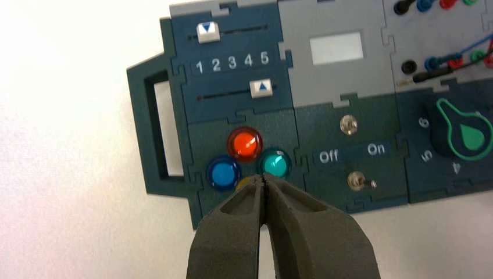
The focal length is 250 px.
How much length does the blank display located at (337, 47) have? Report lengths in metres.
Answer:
I make the blank display located at (337, 47) about 0.049 metres.
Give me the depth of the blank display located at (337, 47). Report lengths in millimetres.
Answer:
Its depth is about 234 millimetres.
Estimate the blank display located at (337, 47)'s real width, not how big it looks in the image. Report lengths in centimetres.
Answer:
It measures about 2.5 centimetres.
